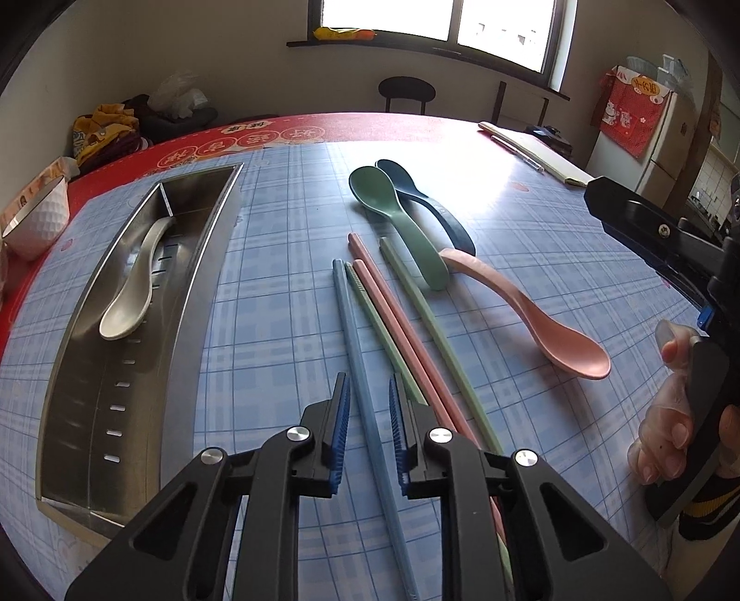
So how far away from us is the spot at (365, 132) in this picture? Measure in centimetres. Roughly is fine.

around 39cm

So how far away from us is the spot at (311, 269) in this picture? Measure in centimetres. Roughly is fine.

around 19cm

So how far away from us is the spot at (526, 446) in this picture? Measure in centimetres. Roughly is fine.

around 12cm

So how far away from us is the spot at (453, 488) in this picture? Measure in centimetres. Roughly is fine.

around 5cm

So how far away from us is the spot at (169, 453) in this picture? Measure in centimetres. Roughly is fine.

around 8cm

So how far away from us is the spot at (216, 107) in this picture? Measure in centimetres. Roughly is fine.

around 85cm

